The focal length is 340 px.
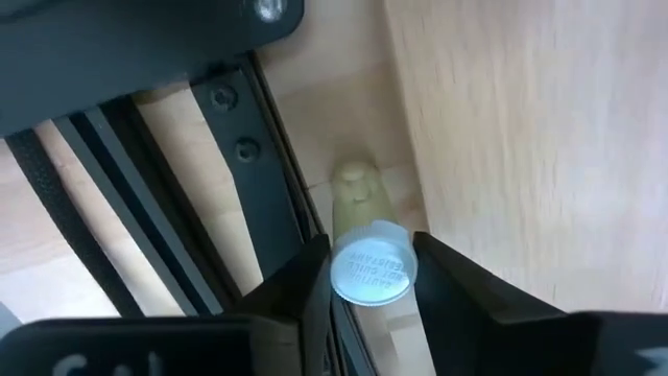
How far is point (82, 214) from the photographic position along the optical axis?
16.2 cm

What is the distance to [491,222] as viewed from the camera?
4.49 inches

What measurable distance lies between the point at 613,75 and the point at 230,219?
6.06 inches

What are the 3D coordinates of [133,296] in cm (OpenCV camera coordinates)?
(-11.2, 5.8, 18.4)

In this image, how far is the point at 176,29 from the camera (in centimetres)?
10.6

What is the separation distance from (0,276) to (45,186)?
0.077 m

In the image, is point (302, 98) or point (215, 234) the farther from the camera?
point (215, 234)

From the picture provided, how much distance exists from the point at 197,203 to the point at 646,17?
0.561 ft

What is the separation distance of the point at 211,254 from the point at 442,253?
120 mm

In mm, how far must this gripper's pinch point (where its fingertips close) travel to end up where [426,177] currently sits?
30

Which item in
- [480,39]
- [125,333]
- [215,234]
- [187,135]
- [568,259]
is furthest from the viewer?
[215,234]

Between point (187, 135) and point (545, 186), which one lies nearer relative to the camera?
point (545, 186)

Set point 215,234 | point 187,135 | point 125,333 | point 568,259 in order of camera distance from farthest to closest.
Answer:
point 215,234 > point 187,135 > point 568,259 > point 125,333

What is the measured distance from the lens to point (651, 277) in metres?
0.126

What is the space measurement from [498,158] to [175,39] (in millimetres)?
108

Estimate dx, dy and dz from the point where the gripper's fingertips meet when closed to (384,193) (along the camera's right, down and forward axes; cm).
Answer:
(1.0, -1.8, 3.5)

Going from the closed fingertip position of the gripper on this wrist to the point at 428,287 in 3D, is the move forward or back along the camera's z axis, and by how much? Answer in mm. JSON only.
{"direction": "back", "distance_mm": 22}

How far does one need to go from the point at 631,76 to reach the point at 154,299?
22.3cm

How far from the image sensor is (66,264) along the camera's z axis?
0.177m

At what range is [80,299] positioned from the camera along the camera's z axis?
0.614 feet

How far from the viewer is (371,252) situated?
9.2 centimetres

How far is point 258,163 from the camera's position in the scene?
0.402 feet

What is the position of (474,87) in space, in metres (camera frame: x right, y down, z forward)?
(0.038, -0.029, 0.094)

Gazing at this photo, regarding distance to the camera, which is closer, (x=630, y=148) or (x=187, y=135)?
(x=630, y=148)

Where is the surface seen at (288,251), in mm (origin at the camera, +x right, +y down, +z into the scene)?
(-18, 22, 126)

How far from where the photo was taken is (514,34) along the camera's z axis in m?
0.088

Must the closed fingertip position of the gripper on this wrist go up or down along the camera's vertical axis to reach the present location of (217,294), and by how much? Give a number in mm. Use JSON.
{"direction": "down", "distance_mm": 31}
